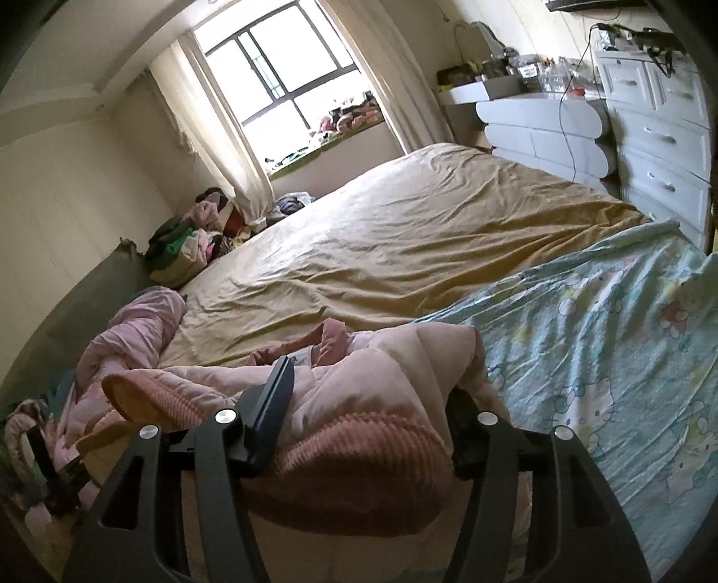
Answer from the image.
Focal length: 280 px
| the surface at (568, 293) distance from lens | 30.2 centimetres |
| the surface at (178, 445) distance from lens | 6.1 centimetres |
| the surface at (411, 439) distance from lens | 6.9 centimetres |
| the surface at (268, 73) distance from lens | 229.3 centimetres |
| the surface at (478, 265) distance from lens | 44.7 centimetres |
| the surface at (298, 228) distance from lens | 120.4 centimetres |
